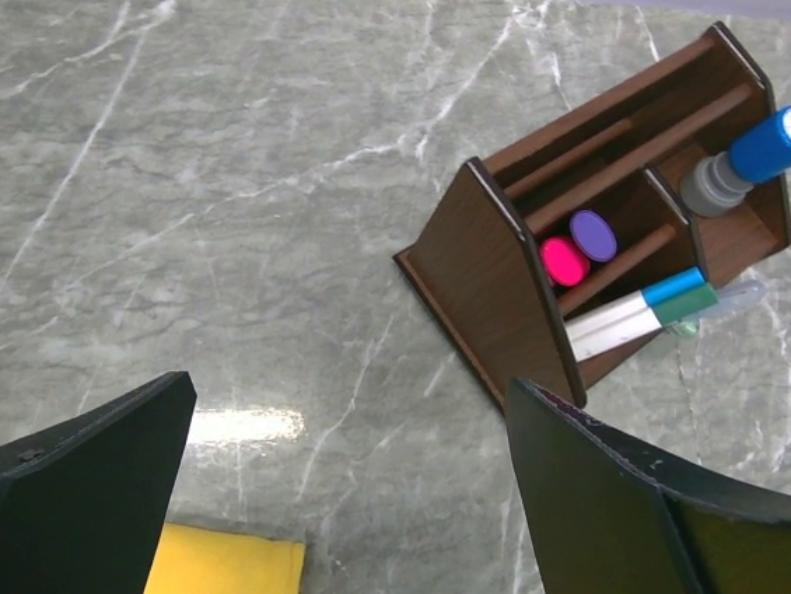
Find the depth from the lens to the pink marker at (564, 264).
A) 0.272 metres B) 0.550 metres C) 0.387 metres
A
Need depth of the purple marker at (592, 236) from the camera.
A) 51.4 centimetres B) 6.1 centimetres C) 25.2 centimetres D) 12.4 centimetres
C
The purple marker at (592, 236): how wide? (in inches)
0.6 inches
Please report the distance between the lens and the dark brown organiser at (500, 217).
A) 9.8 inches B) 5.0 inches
A
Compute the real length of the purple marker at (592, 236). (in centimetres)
2.6 centimetres
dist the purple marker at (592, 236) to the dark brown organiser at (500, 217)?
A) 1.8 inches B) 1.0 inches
A
